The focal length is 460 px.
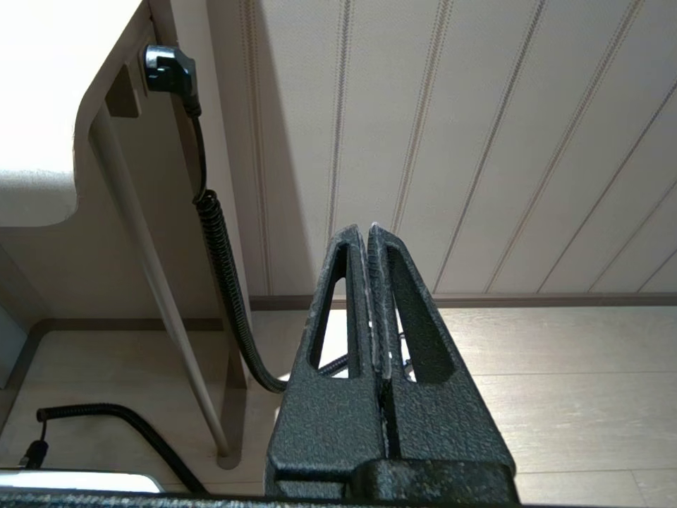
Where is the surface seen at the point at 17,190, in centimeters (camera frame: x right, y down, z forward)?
(-18.6, -3.7, 25.6)

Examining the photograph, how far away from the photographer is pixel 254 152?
777 millimetres

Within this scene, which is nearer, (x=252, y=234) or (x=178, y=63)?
(x=178, y=63)

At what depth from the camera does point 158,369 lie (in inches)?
44.56

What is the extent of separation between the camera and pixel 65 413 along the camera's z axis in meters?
1.03

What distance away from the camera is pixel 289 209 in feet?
2.97

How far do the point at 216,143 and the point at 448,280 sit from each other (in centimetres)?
69.5

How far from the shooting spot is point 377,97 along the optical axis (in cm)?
69.5

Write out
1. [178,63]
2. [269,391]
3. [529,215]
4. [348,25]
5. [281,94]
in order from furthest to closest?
[269,391] > [529,215] > [281,94] > [348,25] > [178,63]

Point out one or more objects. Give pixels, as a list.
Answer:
- coiled black cable (221, 255)

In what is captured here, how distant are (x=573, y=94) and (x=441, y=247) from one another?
410 millimetres

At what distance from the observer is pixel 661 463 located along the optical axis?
0.97 metres

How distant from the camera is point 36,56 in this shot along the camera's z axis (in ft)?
0.87

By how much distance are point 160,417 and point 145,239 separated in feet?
2.58

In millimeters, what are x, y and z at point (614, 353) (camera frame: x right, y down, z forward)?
(670, 242, 1115)

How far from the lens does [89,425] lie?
1037mm

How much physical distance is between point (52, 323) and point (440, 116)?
1.10m

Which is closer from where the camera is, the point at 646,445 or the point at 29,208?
the point at 29,208
